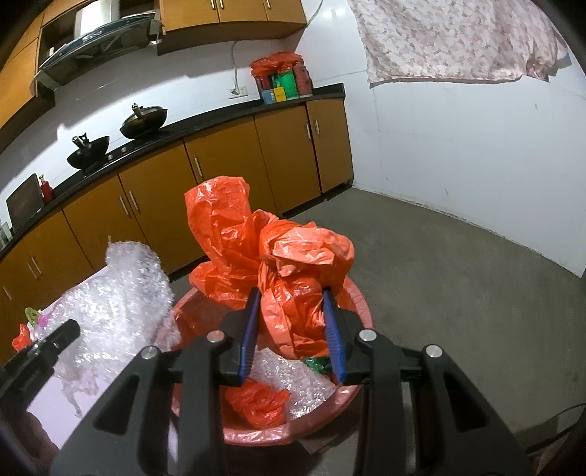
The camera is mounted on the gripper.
> Tell me the distance from the camera to point (268,154).
about 1.25 m
> Ranking point (375,239) and point (351,107) by distance from the camera, which comes out farther?
point (351,107)
> Along the viewing direction, how far away is point (329,158)?
about 1.51 m
> Tell me the distance from the viewpoint to point (172,123).
about 1.30 m
> Depth to point (415,82), please.
about 0.91 m
